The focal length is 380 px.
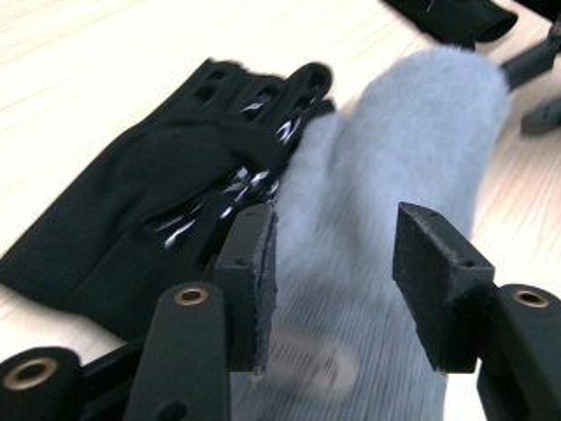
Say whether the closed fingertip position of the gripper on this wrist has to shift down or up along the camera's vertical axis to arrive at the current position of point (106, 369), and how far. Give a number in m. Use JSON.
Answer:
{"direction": "down", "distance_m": 0.019}

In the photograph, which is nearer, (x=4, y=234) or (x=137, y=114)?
(x=4, y=234)

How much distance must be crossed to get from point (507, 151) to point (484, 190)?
4.6 cm

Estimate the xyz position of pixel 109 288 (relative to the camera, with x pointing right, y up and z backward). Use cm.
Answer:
(-7.4, -3.4, -17.0)

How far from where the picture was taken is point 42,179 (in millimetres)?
216

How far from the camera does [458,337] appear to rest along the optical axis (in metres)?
0.075

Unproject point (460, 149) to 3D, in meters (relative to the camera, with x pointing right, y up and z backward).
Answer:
(0.092, 0.031, -0.189)

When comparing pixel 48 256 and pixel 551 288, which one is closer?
pixel 48 256

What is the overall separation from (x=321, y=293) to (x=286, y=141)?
10.4 cm

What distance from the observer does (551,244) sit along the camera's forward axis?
0.235 m

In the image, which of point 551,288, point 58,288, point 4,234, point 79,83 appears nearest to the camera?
point 58,288

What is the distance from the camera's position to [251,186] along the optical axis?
21.8 cm

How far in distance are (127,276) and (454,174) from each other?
0.165m

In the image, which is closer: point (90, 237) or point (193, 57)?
point (90, 237)

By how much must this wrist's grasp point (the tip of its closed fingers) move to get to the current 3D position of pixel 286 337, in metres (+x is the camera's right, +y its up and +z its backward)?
(-0.014, -0.045, -0.046)

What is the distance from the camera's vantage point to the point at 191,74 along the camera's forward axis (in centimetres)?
24.7

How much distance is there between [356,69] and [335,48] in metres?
0.027

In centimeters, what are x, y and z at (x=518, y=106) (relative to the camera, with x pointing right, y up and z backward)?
(19.4, 8.5, -29.7)

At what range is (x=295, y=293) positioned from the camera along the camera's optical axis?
17.1 centimetres

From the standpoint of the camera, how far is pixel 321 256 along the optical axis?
17.9 centimetres

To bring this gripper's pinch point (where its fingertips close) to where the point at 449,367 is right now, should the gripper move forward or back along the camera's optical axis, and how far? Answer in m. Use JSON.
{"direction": "back", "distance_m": 0.036}

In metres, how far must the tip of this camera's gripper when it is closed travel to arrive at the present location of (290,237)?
0.078

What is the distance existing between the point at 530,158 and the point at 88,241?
292mm

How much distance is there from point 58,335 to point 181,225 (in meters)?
0.074

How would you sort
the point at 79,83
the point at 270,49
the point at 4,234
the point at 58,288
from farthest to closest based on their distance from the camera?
the point at 270,49 > the point at 79,83 > the point at 4,234 > the point at 58,288

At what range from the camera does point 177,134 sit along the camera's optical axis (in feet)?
0.712

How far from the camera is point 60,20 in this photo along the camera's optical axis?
0.913ft
